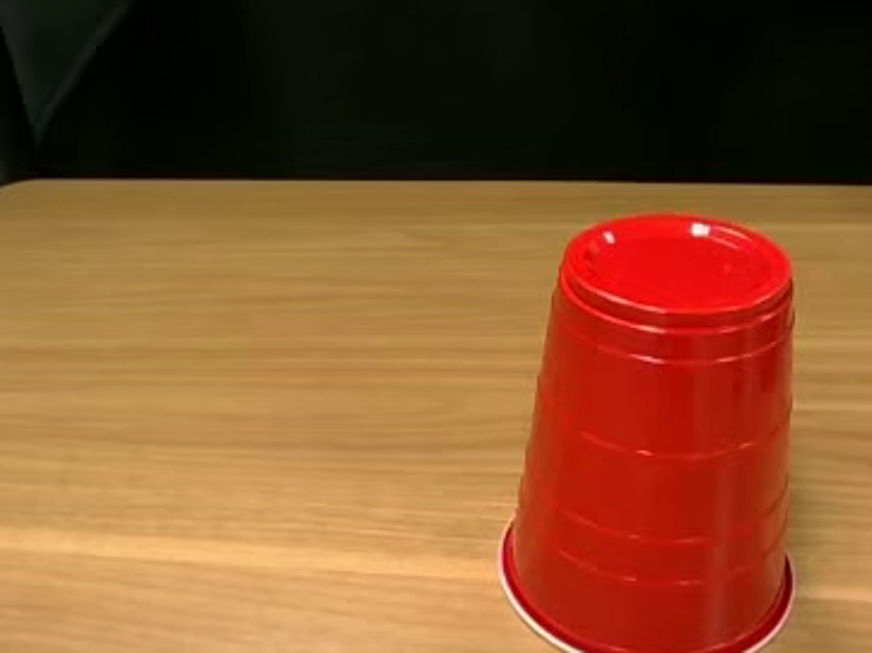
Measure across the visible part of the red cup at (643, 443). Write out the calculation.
Real span ~ 7.0 cm
Opposite edges: (531, 443), (786, 443)
Span in the image = 786 - 531 = 255 px
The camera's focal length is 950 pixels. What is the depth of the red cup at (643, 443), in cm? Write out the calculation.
Distance = focal length * real span / span in the image = 950 * 7.0 / 255 = 26.1 cm
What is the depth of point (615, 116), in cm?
62.6
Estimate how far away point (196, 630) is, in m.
0.30
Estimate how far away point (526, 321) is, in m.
0.46
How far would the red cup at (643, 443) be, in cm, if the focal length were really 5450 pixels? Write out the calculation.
Distance = focal length * real span / span in the image = 5450 * 7.0 / 255 = 149.6 cm
